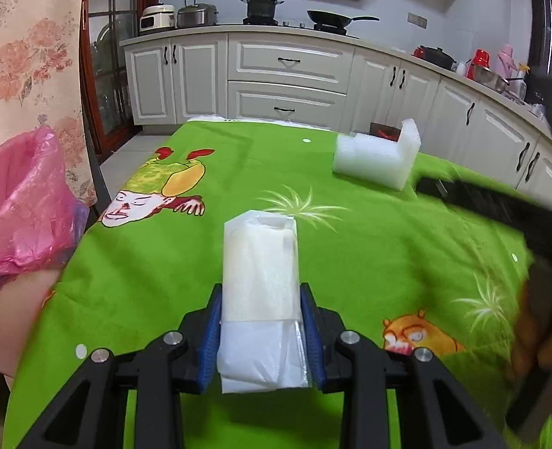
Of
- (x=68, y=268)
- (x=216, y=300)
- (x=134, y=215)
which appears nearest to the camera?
(x=216, y=300)

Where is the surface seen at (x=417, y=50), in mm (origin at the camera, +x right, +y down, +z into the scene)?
(1054, -1264, 1270)

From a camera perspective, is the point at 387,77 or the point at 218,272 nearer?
the point at 218,272

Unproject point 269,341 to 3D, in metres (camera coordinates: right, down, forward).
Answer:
(-0.002, 0.046, 0.090)

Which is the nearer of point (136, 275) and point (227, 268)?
point (227, 268)

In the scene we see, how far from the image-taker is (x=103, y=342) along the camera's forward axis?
108 millimetres

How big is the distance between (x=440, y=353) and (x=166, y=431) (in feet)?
0.532

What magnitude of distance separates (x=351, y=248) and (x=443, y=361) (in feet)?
0.359

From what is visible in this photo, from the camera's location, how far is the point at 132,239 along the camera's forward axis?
164 millimetres

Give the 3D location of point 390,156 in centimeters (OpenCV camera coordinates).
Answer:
(11.7, -6.9, 22.9)

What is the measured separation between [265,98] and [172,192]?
1417 millimetres

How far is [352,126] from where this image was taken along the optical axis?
147.3 centimetres

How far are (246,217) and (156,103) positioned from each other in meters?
1.785

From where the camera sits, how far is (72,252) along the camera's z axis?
15.2 cm

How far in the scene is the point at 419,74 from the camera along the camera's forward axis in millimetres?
1143

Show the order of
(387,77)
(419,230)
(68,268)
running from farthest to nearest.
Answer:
1. (387,77)
2. (419,230)
3. (68,268)

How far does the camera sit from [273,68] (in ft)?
4.194

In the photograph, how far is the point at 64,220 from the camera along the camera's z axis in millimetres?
149

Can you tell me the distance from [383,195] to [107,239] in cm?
25.5

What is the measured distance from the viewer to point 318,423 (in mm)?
94

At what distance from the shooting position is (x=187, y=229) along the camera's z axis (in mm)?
181

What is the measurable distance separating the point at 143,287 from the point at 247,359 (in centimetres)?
9.2

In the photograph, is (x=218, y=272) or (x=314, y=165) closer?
(x=218, y=272)
